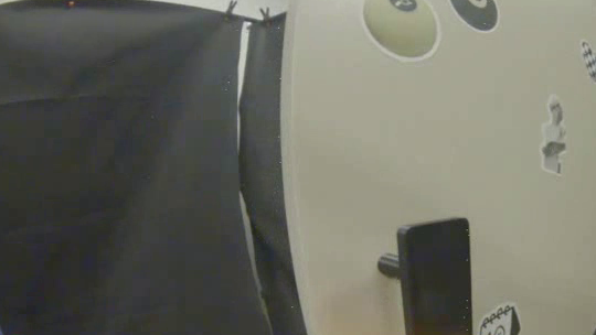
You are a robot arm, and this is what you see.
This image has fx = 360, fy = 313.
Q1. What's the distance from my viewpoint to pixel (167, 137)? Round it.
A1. Roughly 1.2 m.

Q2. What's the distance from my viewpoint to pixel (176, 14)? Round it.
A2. Roughly 1.2 m.

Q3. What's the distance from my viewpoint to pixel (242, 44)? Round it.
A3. Roughly 1.4 m.

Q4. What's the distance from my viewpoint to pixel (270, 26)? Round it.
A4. Roughly 1.4 m.

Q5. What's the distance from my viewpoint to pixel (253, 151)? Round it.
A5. Roughly 1.3 m.

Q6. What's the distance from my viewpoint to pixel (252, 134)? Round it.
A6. Roughly 1.4 m.

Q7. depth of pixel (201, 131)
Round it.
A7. Roughly 1.3 m.

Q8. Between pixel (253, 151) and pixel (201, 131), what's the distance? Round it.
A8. Roughly 0.2 m.

